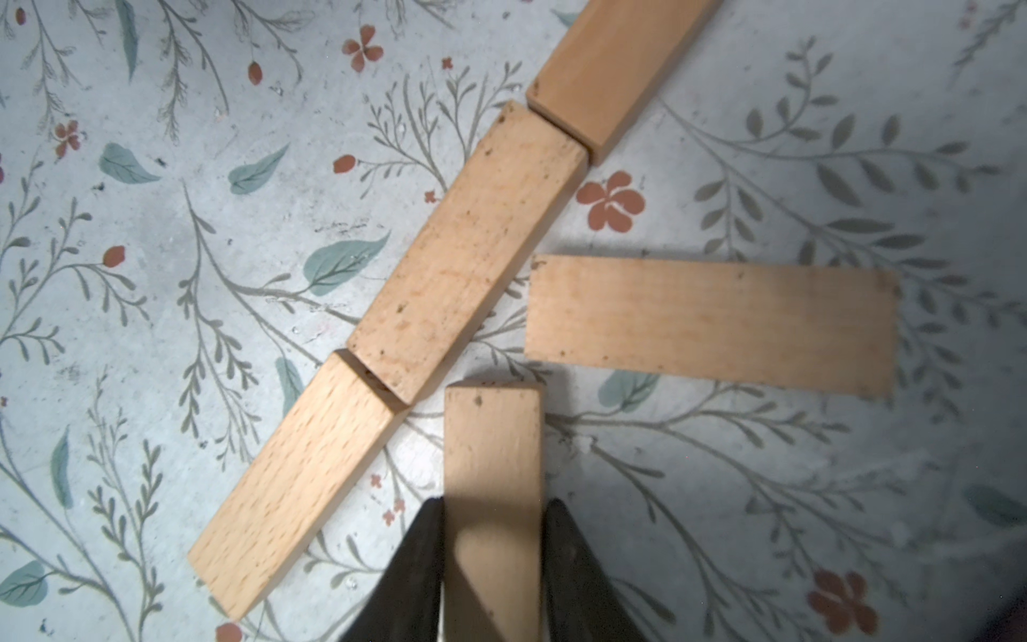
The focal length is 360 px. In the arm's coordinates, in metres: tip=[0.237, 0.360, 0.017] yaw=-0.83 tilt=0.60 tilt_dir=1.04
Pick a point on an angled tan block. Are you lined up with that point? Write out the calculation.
Angled tan block: at (344, 418)
Where the gripper would land, going straight down: (499, 520)
Error right in the image ~ -0.040 m
Error up in the image ~ 0.024 m
Image right, in the arm's axes = (cos(yaw), sin(yaw)) = (cos(-0.83), sin(-0.83)) = (0.675, -0.738)
Image up, in the arm's axes = (-sin(yaw), cos(yaw)) = (0.738, 0.675)
Move = error right * image right + error up * image up = -0.040 * (0.675, -0.738) + 0.024 * (0.738, 0.675) = (-0.009, 0.046) m
Goal = tip + move = (0.237, 0.360) + (-0.009, 0.046) = (0.228, 0.406) m
Distance to move = sqrt((-0.009)**2 + 0.046**2) = 0.047 m
Lined up (within 0.02 m)? 0.047 >= 0.02, so no
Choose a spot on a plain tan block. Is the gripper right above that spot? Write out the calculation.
Plain tan block: at (519, 179)
Where the gripper would land, going straight down: (499, 520)
Error right in the image ~ 0.008 m
Error up in the image ~ 0.081 m
Image right, in the arm's axes = (cos(yaw), sin(yaw)) = (cos(-0.83), sin(-0.83)) = (0.675, -0.738)
Image up, in the arm's axes = (-sin(yaw), cos(yaw)) = (0.738, 0.675)
Move = error right * image right + error up * image up = 0.008 * (0.675, -0.738) + 0.081 * (0.738, 0.675) = (0.065, 0.049) m
Goal = tip + move = (0.237, 0.360) + (0.065, 0.049) = (0.302, 0.409) m
Distance to move = sqrt(0.065**2 + 0.049**2) = 0.081 m
Lined up (within 0.02 m)? 0.081 >= 0.02, so no
